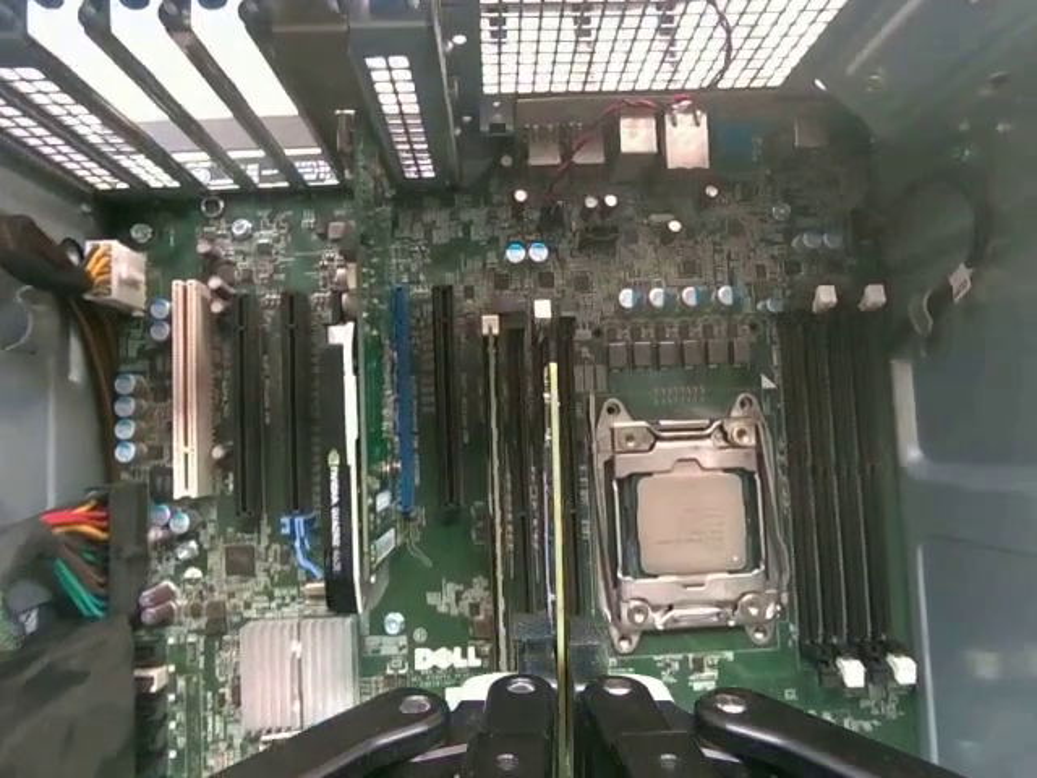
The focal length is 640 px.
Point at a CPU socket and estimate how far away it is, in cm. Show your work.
Location: (689, 543)
Endpoints: (681, 420), (695, 627)
Size in pixels = √((695 − 681)² + (627 − 420)²) = 207 px
Physical size ≈ 8.4 cm
Depth = focal length × physical size ÷ size in pixels = 640 × 8.4 ÷ 207 = 26.0 cm
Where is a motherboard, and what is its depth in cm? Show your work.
Location: (530, 422)
Endpoints: (126, 478), (886, 433)
Size in pixels = √((886 − 126)² + (478 − 433)²) = 761 px
Physical size ≈ 31.6 cm
Depth = focal length × physical size ÷ size in pixels = 640 × 31.6 ÷ 761 = 26.6 cm
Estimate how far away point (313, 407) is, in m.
0.265
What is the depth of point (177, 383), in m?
0.251
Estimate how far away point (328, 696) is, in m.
0.249
